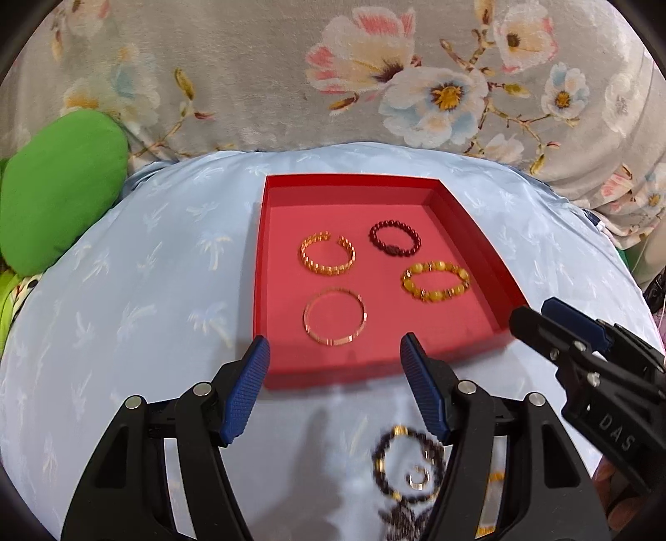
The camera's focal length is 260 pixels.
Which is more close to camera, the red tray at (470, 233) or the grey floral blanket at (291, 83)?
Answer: the red tray
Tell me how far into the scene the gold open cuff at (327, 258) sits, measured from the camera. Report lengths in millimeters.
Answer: approximately 273 millimeters
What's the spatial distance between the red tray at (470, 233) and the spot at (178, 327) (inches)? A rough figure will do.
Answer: approximately 13 inches
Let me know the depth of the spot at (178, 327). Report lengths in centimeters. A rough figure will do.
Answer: approximately 20 centimeters
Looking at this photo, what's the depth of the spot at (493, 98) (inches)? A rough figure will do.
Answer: approximately 14 inches
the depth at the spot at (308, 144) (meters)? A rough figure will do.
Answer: approximately 0.46 meters
